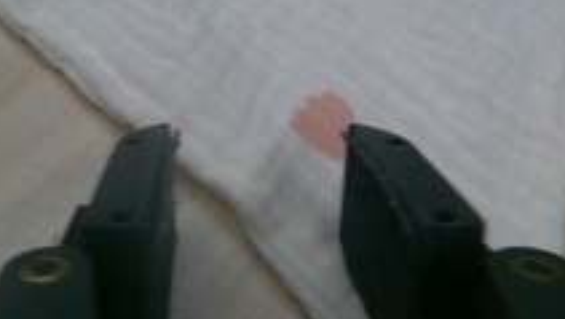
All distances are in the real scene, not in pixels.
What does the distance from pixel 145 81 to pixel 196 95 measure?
1.2cm

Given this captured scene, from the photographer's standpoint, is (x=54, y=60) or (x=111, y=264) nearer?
(x=111, y=264)

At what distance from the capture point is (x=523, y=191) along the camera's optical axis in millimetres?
135

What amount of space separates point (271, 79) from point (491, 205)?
0.170 ft

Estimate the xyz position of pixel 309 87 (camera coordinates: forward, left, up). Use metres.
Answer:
(0.124, -0.005, 0.015)

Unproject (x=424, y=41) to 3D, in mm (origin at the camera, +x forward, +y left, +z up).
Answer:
(149, -35, 29)

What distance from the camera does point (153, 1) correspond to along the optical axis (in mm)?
136

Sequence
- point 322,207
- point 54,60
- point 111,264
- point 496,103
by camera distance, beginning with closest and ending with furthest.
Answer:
point 111,264, point 322,207, point 54,60, point 496,103

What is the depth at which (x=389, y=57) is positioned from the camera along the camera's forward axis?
0.459 feet

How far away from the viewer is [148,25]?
133 mm

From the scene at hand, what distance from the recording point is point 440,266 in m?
0.07

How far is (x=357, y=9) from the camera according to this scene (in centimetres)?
14.9

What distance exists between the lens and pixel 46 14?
12.7cm

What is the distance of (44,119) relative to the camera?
11.6cm

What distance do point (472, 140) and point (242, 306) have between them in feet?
0.21

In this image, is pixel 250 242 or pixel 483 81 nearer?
pixel 250 242

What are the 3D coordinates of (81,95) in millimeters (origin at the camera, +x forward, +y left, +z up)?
(121, 43, 14)

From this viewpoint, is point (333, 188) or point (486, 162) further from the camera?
point (486, 162)

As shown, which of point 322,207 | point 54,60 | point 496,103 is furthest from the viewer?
point 496,103

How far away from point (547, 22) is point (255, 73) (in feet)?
0.27

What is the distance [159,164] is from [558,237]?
8.9 cm

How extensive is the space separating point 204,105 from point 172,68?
0.02 metres

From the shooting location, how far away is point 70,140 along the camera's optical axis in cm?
11.6
